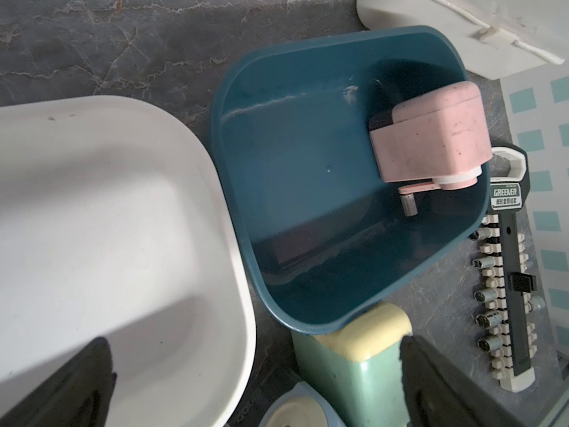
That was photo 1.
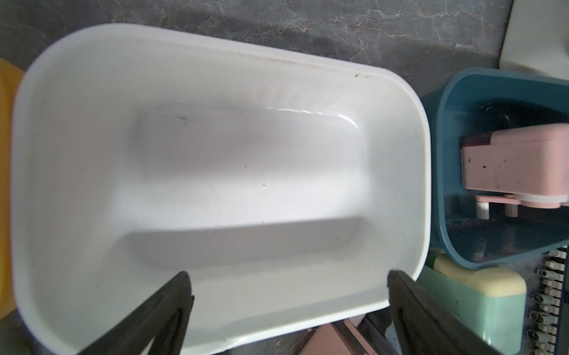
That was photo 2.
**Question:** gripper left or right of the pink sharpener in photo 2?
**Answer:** left

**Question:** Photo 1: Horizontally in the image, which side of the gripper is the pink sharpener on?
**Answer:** right

